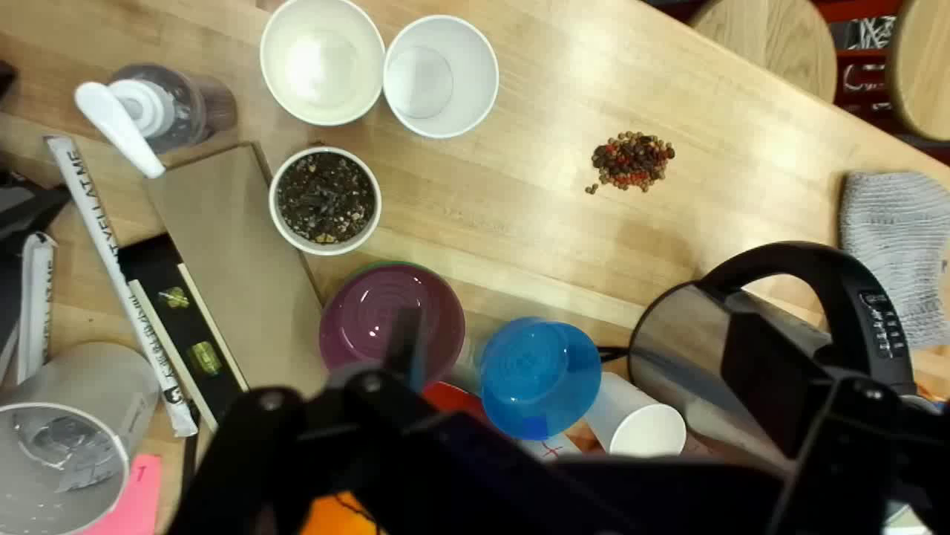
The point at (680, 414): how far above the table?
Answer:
3.1 inches
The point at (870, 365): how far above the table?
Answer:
8.5 inches
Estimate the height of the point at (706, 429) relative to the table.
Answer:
4.3 inches
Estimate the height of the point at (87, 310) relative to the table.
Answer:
0.0 inches
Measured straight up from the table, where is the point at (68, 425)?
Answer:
2.1 inches
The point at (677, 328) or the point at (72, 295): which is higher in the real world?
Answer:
the point at (677, 328)
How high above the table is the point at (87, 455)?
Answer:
2.2 inches
